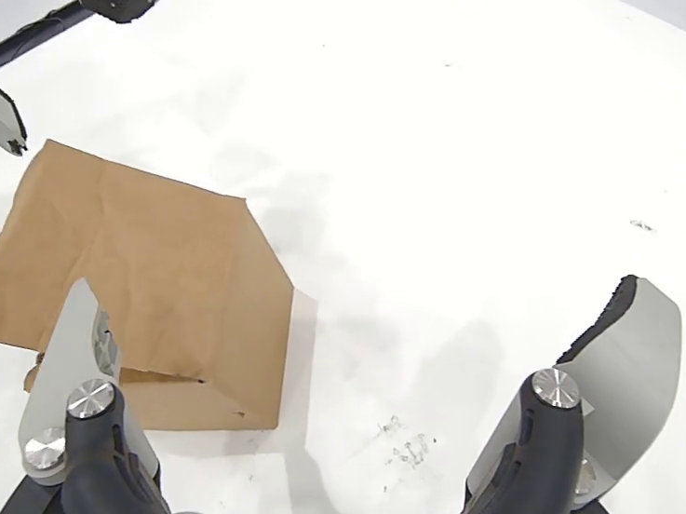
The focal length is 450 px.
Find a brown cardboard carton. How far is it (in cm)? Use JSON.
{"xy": [194, 290], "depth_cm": 16.8}
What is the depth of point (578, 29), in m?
0.314
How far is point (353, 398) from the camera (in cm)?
21.9
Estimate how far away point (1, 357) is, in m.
0.288
